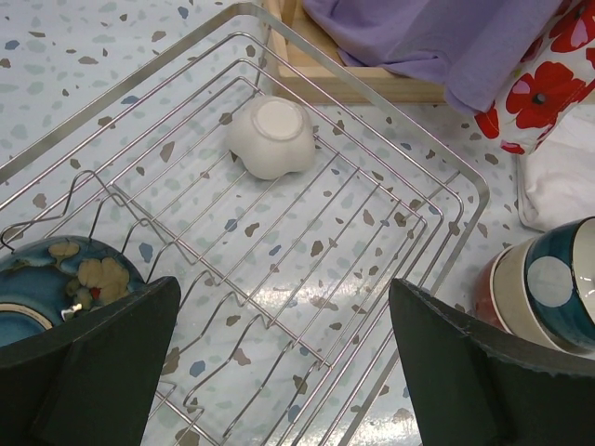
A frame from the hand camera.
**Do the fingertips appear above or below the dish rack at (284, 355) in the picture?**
Above

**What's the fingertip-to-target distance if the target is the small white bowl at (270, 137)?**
9.4 in

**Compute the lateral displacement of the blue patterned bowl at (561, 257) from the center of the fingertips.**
Right by 8.6 in

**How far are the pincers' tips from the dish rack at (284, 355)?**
9.0 in

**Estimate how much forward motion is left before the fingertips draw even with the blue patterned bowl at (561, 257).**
3.7 in

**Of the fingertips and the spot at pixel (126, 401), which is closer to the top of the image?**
The fingertips

